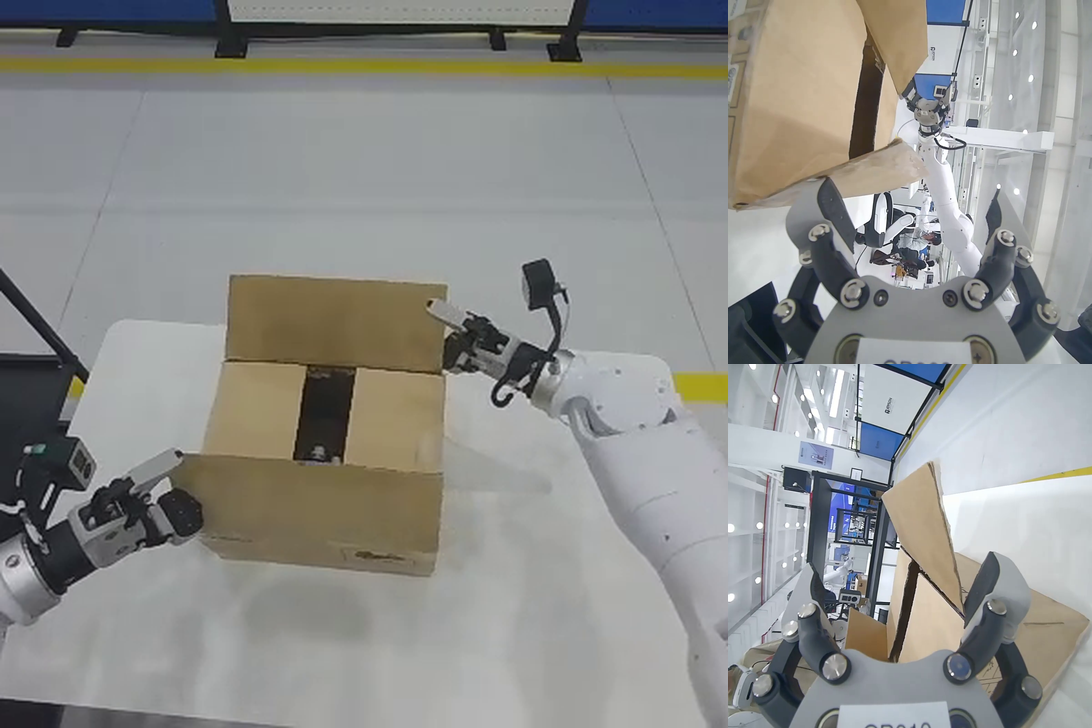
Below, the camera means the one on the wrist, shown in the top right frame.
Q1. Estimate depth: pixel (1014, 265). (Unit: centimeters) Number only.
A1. 7.0

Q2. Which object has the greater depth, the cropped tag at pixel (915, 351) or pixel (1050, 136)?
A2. pixel (1050, 136)

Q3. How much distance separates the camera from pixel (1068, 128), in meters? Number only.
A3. 4.442

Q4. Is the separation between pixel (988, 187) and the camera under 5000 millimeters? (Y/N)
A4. N

